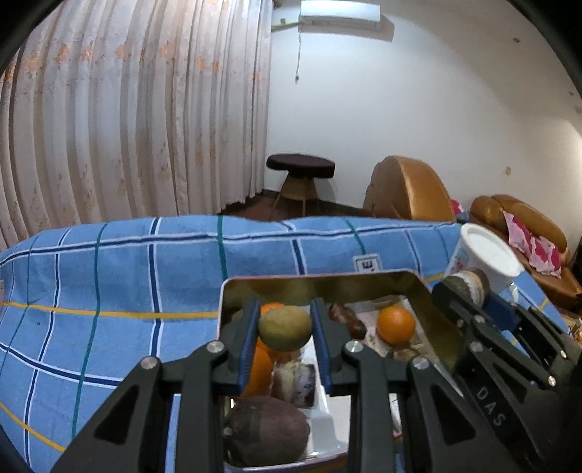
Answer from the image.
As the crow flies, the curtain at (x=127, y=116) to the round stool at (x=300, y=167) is 53 in.
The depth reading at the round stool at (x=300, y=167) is 68 in.
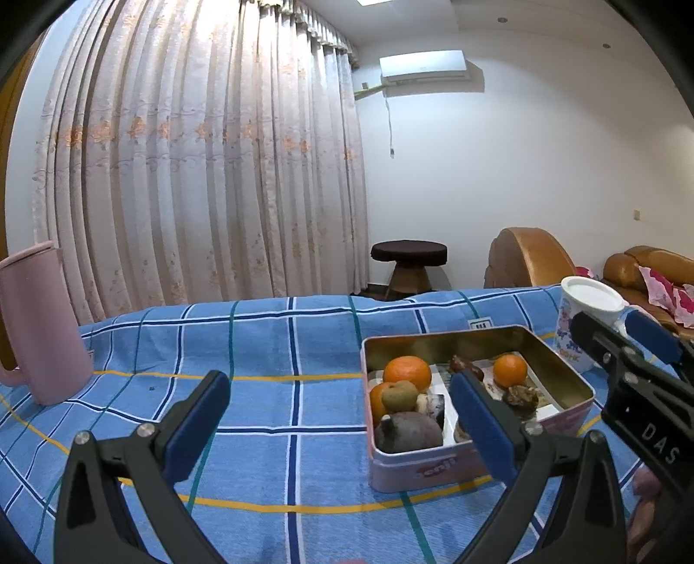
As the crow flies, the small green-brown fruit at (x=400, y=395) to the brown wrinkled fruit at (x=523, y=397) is 5 in.
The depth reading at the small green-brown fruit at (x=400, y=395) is 7 in.
